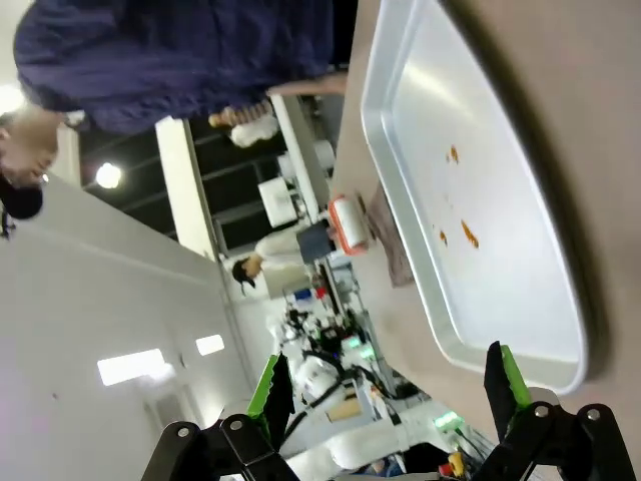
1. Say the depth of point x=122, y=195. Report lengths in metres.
about 4.996 metres
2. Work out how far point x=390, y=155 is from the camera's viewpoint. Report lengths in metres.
about 0.484 metres
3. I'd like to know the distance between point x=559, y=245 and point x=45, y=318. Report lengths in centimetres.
about 243.1 centimetres
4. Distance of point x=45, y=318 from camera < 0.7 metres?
no
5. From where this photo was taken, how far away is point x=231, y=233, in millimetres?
about 6009 millimetres
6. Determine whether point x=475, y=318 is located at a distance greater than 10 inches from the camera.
yes
